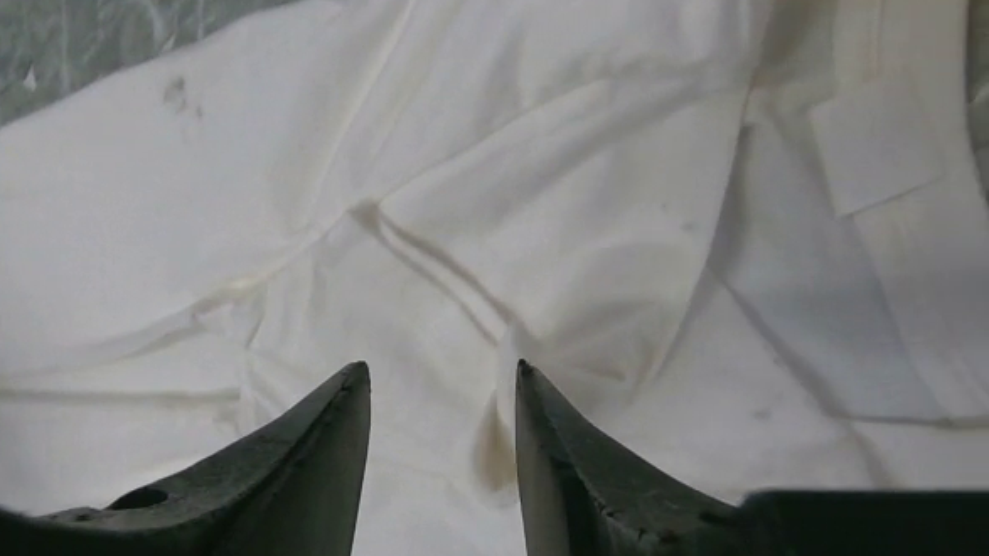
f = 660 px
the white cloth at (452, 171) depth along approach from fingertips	4.0in
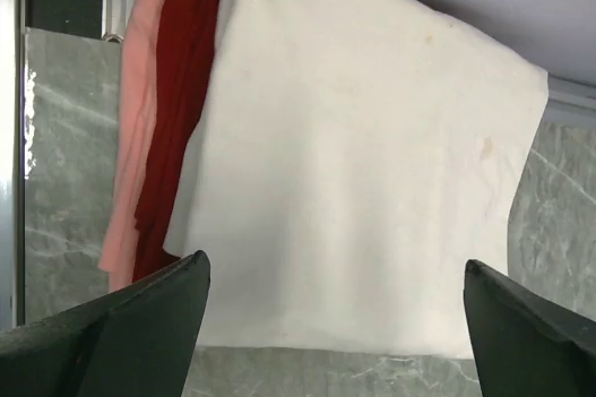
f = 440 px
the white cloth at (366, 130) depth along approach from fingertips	5.0in
